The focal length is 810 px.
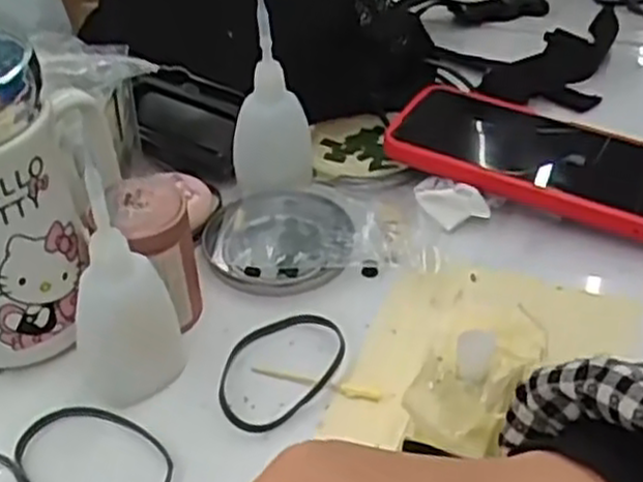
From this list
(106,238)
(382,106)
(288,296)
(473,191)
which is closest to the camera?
(106,238)

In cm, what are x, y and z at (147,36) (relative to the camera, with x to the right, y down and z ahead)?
(-11.5, -13.5, 53.1)

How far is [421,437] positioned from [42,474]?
152 millimetres

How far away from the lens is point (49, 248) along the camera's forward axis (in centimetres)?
34.4

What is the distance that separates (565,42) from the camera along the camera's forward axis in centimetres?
57.2

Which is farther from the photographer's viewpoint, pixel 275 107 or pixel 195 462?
pixel 275 107

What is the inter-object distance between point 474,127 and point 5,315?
0.504 m

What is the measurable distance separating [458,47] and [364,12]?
120mm

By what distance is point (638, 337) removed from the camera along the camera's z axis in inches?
14.90

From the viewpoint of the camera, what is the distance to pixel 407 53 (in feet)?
1.740

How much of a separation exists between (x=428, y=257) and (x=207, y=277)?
11.2cm

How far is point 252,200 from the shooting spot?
45.6 centimetres

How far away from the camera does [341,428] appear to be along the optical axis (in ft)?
1.115

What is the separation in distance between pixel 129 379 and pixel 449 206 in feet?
0.640

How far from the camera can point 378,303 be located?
394 millimetres

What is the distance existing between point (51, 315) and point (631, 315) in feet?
0.877

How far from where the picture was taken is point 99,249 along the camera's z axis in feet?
1.035

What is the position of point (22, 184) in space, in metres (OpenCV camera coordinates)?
(-0.119, -0.023, 0.318)

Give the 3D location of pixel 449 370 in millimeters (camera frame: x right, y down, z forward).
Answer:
(50, 51, 320)

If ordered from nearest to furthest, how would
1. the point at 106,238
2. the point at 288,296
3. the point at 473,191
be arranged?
the point at 106,238 → the point at 288,296 → the point at 473,191

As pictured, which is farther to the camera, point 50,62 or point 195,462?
point 50,62

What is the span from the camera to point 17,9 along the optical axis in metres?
0.499

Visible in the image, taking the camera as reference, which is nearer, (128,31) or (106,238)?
(106,238)
